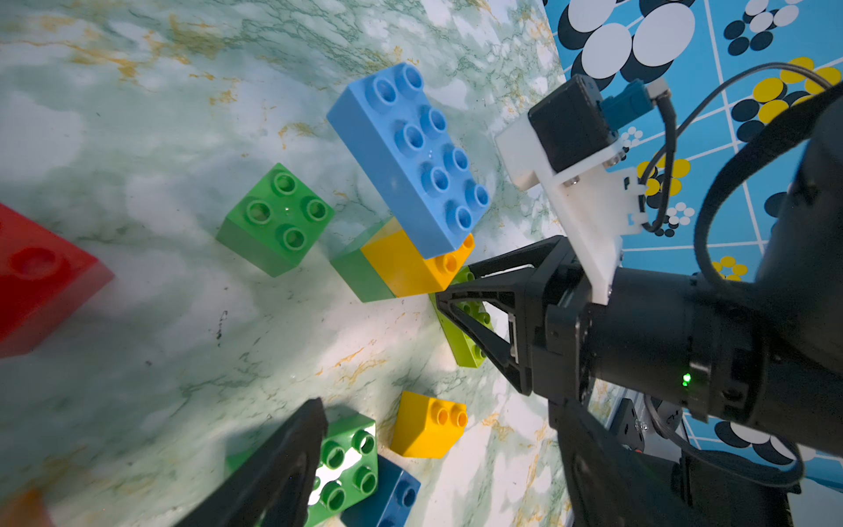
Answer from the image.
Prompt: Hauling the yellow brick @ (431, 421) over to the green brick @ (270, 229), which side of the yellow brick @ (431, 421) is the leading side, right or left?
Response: left

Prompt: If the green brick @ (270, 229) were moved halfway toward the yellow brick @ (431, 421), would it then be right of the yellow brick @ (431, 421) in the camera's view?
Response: no

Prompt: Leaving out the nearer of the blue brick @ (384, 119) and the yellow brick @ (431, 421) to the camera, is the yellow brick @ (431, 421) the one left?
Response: yes

